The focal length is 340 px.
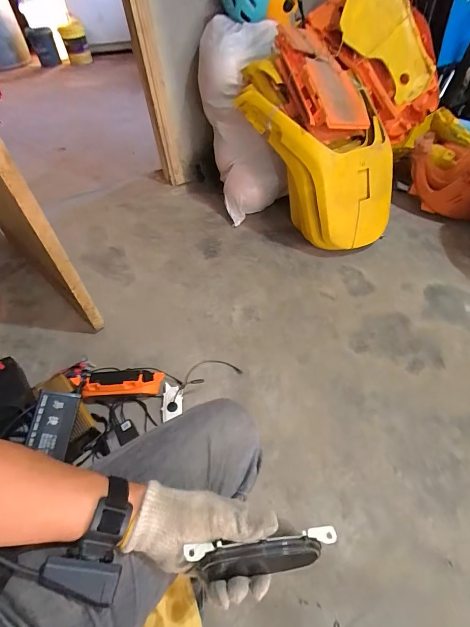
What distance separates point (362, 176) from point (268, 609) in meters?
1.21

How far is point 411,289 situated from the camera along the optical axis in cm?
115.8

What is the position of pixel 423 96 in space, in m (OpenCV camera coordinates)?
(0.719, -0.828, 1.293)

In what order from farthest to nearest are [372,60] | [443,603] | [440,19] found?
[440,19] → [372,60] → [443,603]

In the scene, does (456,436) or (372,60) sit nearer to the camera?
(456,436)

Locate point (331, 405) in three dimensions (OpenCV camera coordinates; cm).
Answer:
(26.0, 24.9, 91.4)

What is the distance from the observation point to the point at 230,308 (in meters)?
1.19

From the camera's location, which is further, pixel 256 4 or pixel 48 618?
pixel 256 4

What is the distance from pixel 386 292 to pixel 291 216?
0.47 metres

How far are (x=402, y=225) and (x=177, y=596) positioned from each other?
138.5 cm

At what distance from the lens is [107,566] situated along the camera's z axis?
1.073 feet

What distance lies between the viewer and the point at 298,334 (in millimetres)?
1088

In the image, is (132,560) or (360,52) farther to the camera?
(360,52)

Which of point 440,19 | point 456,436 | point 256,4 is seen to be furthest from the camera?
point 440,19

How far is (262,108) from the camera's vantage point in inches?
43.36

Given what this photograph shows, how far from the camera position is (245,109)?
1.15 meters

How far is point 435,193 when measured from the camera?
129.7 centimetres

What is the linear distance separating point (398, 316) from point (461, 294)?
0.796 feet

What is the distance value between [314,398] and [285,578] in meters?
0.41

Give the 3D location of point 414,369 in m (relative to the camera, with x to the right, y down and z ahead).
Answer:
(0.504, 0.158, 0.953)

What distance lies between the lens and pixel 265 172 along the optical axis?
1310 millimetres

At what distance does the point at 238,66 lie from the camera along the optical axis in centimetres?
121.0

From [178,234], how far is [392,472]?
122.1cm
